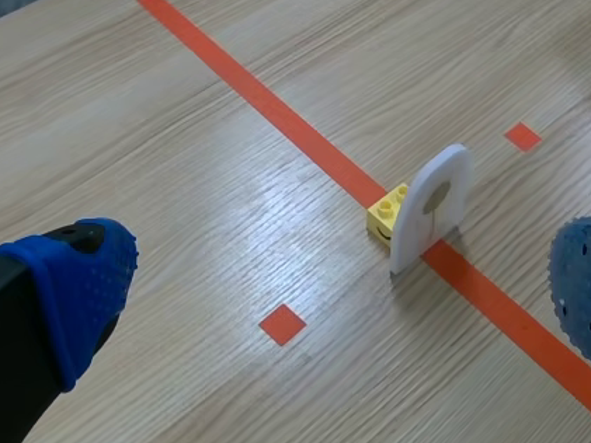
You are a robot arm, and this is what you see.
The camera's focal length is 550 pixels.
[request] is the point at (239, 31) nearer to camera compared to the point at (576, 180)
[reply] no
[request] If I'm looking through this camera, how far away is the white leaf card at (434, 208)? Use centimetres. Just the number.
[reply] 30.5
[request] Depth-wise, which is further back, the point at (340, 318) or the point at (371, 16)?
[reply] point at (371, 16)
